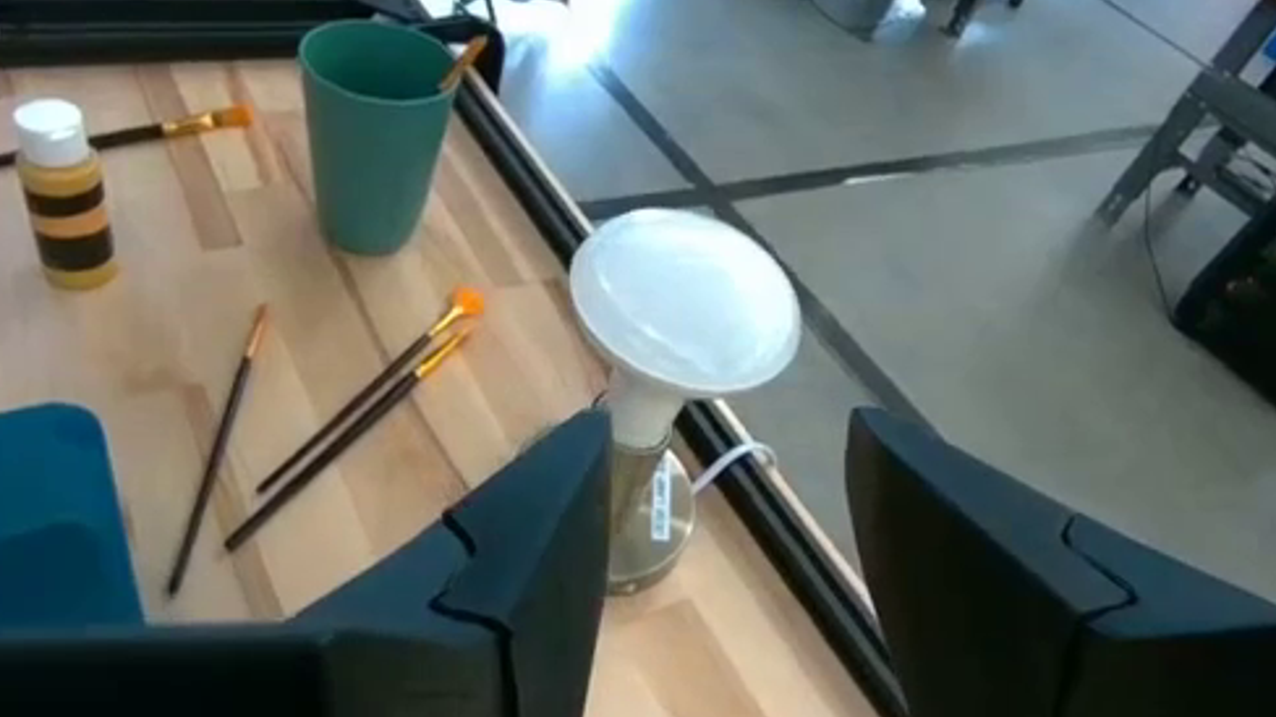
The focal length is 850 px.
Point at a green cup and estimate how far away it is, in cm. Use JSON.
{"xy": [372, 66], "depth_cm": 50.1}
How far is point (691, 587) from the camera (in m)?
0.431
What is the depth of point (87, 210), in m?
0.424
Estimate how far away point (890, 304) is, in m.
2.130
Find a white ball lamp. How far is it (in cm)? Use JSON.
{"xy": [686, 304], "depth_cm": 32.4}
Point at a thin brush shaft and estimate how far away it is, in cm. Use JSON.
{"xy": [401, 388], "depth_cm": 46.4}
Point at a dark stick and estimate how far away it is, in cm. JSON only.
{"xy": [257, 336], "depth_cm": 46.1}
